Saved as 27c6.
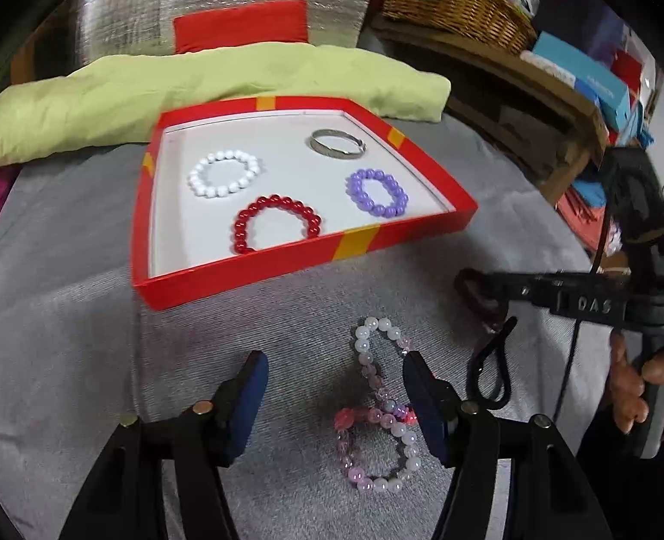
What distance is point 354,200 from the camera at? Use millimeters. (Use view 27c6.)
roughly 213 millimeters
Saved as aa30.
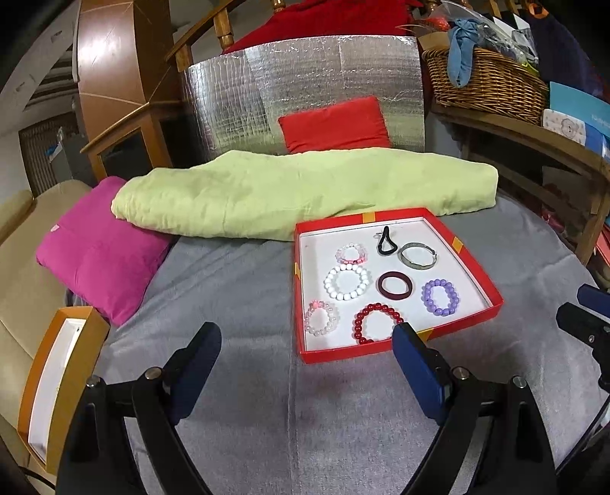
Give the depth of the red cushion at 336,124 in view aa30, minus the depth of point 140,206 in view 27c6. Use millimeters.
636 millimeters
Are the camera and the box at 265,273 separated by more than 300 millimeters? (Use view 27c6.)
nope
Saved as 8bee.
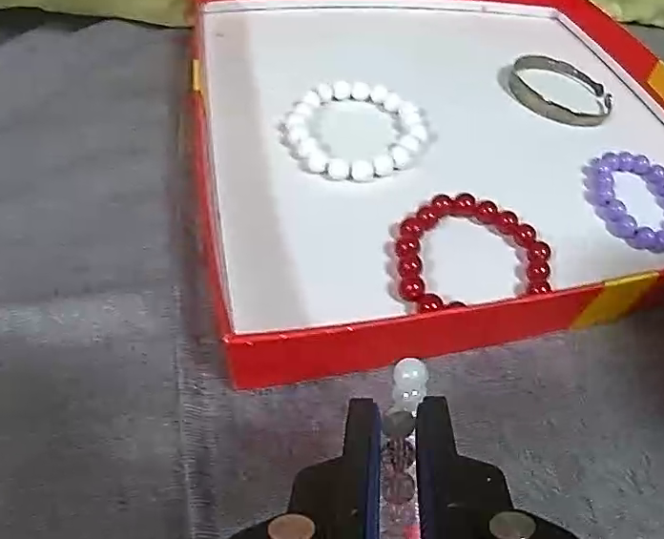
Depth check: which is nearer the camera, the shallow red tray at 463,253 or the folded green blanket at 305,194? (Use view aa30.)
the shallow red tray
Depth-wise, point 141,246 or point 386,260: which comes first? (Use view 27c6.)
point 141,246
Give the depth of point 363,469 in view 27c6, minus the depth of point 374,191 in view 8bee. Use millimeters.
-139 millimeters
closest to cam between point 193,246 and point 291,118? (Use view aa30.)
point 193,246
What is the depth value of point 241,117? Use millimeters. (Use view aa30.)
roughly 827 millimeters
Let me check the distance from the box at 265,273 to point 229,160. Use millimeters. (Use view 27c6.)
roughly 143 millimeters
